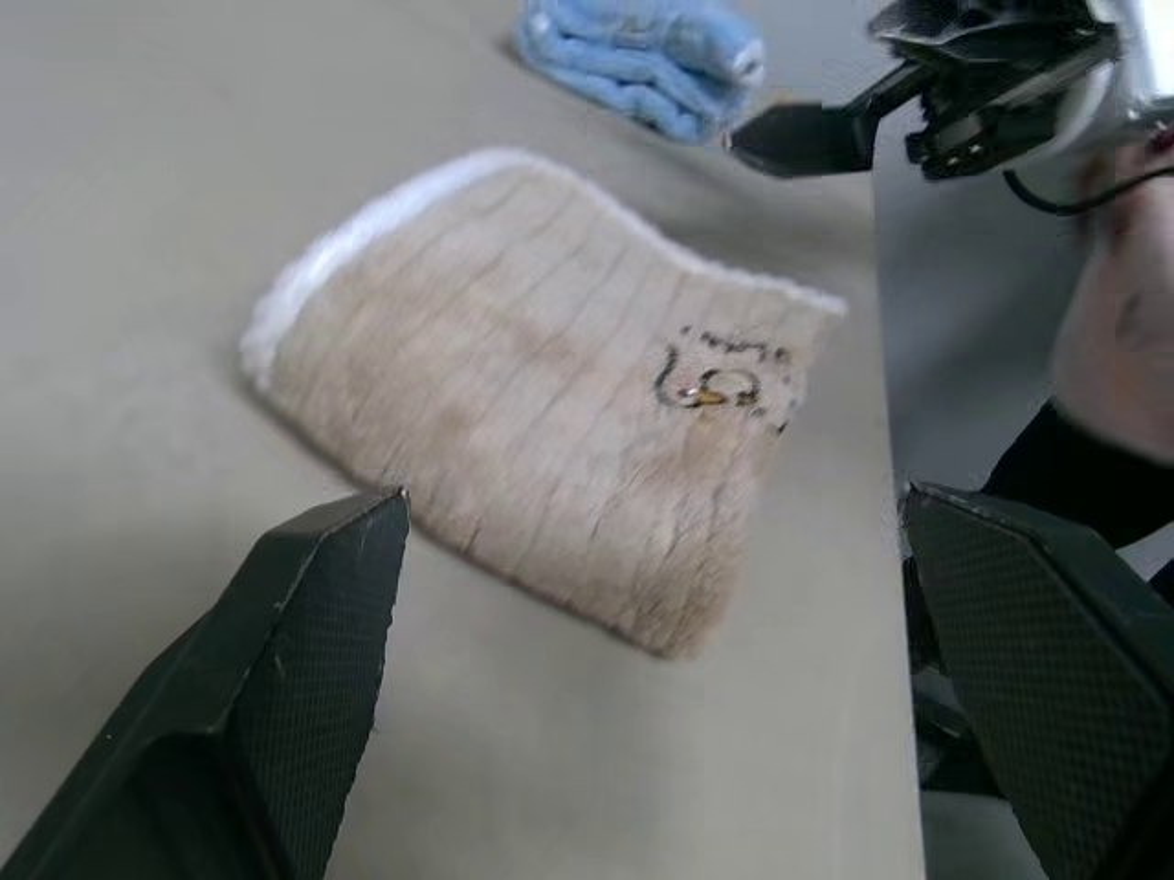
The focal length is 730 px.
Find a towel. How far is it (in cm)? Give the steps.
Position in the image: (532, 395)
Endpoints: (295, 261), (757, 482)
Size in pixels = sqrt((757 - 295)^2 + (482 - 261)^2) = 512 px
Real size: about 13.0 cm
Distance = focal length * real size / size in pixels = 730 * 13.0 / 512 = 18.5 cm
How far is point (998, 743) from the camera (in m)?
0.08
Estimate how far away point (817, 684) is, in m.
0.18
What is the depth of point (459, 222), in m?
0.21
